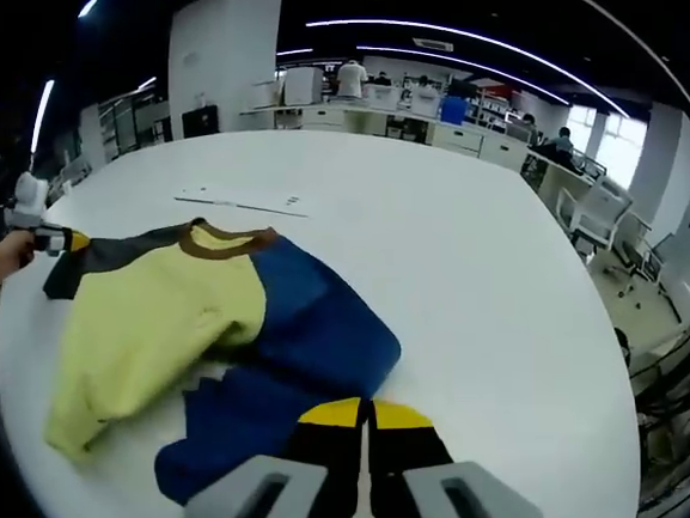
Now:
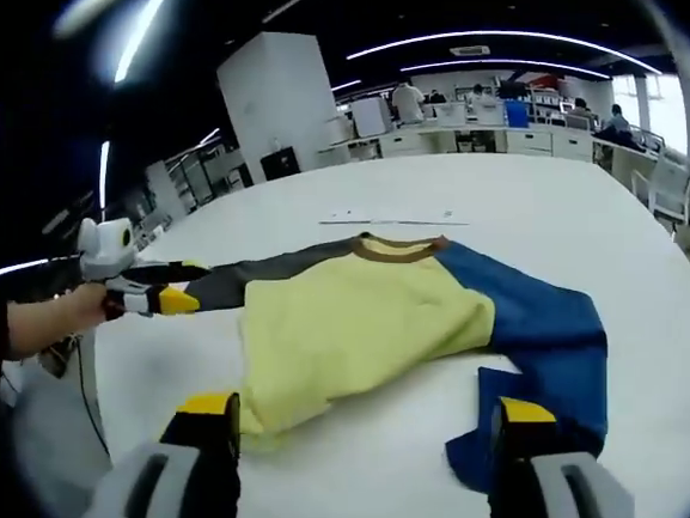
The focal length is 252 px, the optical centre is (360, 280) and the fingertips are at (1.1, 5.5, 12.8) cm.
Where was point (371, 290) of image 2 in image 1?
[170, 291]
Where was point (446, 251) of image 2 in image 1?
[267, 248]
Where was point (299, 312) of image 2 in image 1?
[107, 310]
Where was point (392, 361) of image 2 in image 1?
[156, 374]
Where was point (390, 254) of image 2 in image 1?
[209, 247]
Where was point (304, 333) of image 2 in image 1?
[105, 335]
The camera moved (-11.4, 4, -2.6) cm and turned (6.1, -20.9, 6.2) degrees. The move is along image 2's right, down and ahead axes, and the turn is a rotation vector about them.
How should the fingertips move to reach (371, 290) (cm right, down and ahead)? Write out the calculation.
In image 1: (170, 291)
Lens distortion: too large to triangulate
Estimated depth ≈ 27.4 cm
Right of the camera = (x − centre x) × depth ÷ focal length = (371 − 360) × 27.4 ÷ 252 = 1.2 cm
Down from the camera = (y − centre y) × depth ÷ focal length = (290 − 280) × 27.4 ÷ 252 = 1.1 cm
From the fingertips = (right, down, depth) − fingertips = (1.2, 1.1, 27.4) − (1.1, 5.5, 12.8) = (0.1, -4.4, 14.6) cm
Between the fingers? no
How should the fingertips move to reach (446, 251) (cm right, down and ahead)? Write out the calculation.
In image 1: (267, 248)
Lens distortion: too large to triangulate
Estimated depth ≈ 29.5 cm
Right of the camera ≈ 10.5 cm
Down from the camera ≈ -3.5 cm
From the fingertips = (right, down, depth) − fingertips = (10.5, -3.5, 29.5) − (1.1, 5.5, 12.8) = (9.4, -9.0, 16.7) cm
Between the fingers? no
